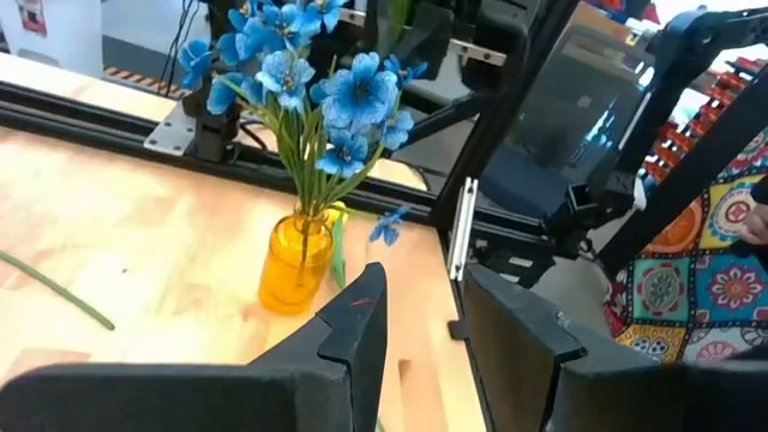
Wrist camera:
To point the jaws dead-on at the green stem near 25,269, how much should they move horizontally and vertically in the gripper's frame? Left by 34.6 centimetres / down by 11.0 centimetres.
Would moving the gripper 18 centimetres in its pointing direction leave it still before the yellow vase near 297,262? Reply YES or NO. YES.
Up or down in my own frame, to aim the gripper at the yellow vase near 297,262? Down.
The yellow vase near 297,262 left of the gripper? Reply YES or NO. YES.
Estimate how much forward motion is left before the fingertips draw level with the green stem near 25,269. 22.2 centimetres.
